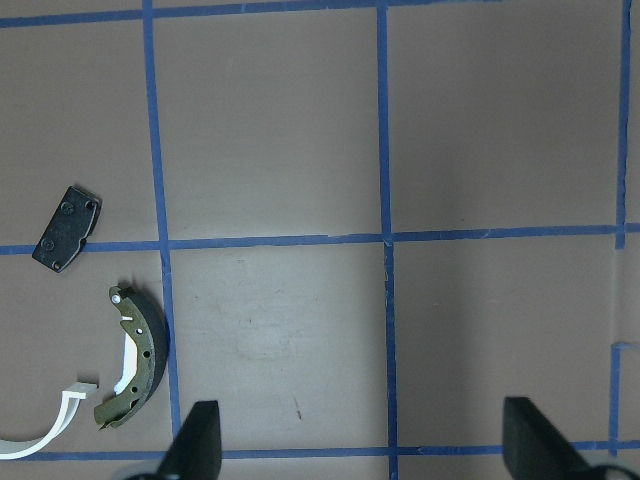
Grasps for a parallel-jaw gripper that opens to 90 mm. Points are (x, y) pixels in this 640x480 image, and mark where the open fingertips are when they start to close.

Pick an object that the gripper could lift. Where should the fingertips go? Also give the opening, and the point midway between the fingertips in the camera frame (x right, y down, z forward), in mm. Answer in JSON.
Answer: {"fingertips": [[116, 353], [174, 363]], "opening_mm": 64, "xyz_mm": [-192, 127, 503]}

